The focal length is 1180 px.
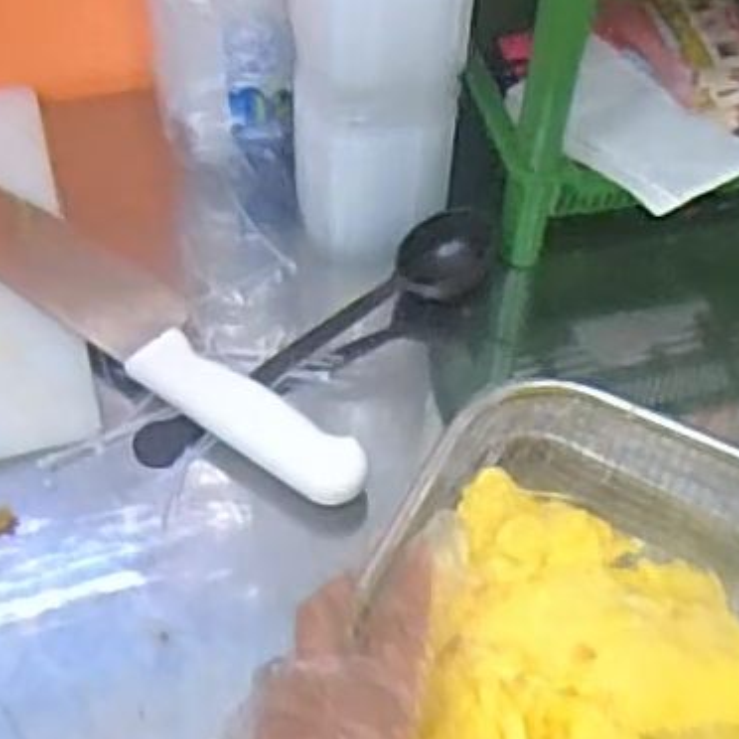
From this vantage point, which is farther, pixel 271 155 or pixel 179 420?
pixel 271 155

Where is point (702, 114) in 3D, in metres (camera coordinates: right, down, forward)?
(0.187, -0.143, 0.659)

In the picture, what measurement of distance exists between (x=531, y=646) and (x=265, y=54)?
1.117 feet

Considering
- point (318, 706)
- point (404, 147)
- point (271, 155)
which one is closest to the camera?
point (318, 706)

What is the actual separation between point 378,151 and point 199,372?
14.6 cm

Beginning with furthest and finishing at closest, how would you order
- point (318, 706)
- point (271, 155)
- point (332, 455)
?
point (271, 155) > point (332, 455) > point (318, 706)

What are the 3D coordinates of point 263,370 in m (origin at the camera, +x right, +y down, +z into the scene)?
(-0.052, 0.001, 0.592)

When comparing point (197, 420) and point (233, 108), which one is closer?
point (197, 420)

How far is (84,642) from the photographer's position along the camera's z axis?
1.688 feet

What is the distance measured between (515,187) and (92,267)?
0.749 ft

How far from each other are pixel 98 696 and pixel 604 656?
214 millimetres

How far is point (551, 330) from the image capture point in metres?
0.719

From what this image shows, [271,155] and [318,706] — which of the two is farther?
[271,155]

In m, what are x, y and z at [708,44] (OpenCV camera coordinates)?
(0.199, -0.190, 0.691)

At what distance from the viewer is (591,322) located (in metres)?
0.728

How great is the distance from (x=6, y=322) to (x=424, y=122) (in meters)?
0.229

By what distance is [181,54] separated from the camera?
2.069ft

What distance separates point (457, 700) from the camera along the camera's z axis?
1.468ft

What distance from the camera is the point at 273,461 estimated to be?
561 millimetres

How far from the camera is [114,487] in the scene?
56.3cm

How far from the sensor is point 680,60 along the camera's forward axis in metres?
0.685

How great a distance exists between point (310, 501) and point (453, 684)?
13.6cm

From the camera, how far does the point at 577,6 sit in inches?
20.89
